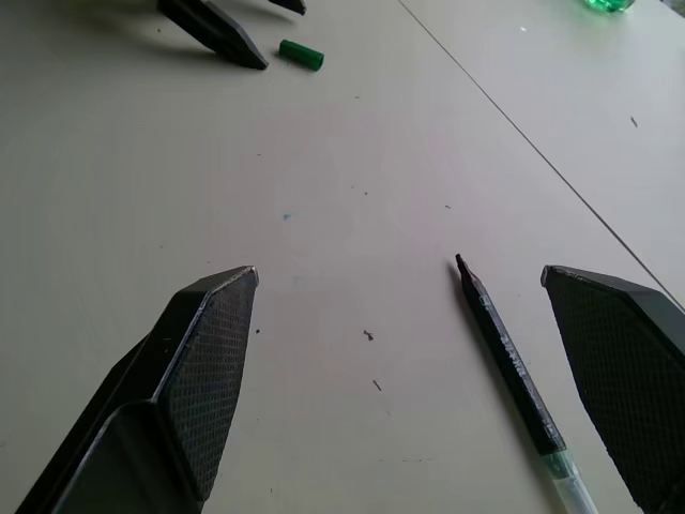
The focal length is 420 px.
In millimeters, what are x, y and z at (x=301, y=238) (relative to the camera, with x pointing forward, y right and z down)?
(231, -19, -10)

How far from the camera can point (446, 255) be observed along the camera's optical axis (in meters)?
0.245

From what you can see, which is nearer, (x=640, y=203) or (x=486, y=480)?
(x=486, y=480)

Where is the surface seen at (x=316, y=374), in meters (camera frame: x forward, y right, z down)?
(0.190, -0.009, 0.053)

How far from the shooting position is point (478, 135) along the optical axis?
0.318m

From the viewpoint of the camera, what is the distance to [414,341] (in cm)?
21.0

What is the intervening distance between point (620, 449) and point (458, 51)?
391 mm

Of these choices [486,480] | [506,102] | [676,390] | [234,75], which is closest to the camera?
[676,390]

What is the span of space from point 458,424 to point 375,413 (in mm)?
39

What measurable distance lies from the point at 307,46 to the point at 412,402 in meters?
0.283

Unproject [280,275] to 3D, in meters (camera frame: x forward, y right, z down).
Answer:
(0.215, -0.028, 0.010)

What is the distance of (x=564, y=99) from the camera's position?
37.6 cm

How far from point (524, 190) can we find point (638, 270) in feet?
0.289

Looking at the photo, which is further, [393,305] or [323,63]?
[323,63]

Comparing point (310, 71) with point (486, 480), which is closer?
point (486, 480)

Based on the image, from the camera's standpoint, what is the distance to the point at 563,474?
18.1cm

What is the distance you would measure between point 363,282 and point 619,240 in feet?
0.630

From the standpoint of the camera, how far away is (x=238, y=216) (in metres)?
0.230

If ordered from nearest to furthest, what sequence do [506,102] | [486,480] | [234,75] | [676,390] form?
[676,390], [486,480], [234,75], [506,102]

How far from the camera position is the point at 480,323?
0.220 metres

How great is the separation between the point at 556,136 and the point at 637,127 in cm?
9.9

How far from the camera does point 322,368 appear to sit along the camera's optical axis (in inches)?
7.56

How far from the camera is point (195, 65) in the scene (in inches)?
11.58
